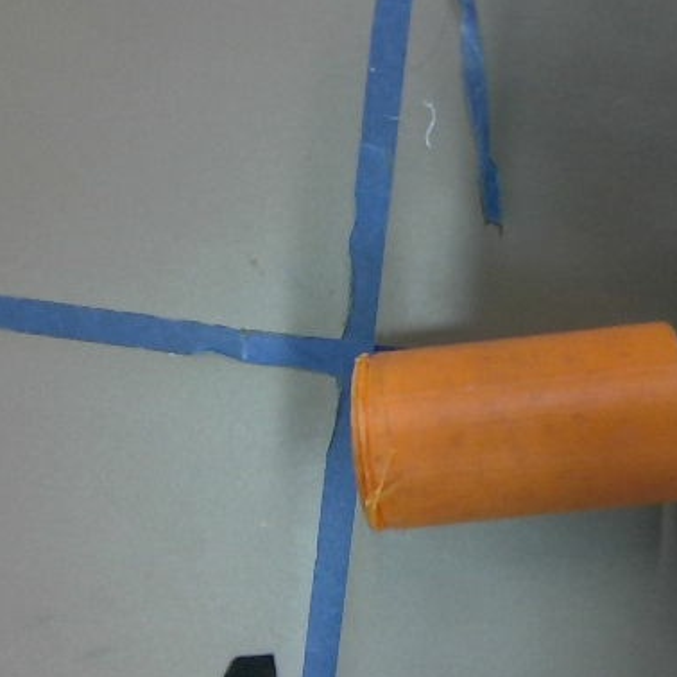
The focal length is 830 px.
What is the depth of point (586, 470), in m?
0.195
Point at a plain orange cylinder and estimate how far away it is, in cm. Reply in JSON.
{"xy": [527, 425], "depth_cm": 19.4}
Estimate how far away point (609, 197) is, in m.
0.228
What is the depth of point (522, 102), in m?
0.225
